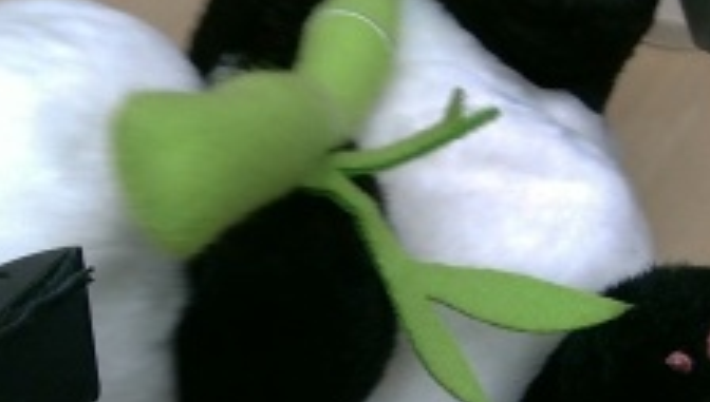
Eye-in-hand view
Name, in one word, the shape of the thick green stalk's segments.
Cylindrical

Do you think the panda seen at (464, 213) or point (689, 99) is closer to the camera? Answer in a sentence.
The panda seen at (464, 213) is nearer the lens.

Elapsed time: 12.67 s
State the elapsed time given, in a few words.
12.67 s

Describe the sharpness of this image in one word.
Blurry

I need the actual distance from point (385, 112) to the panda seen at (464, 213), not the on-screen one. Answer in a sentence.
I get 1.0 inches.

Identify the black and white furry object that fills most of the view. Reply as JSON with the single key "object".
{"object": "plush panda"}

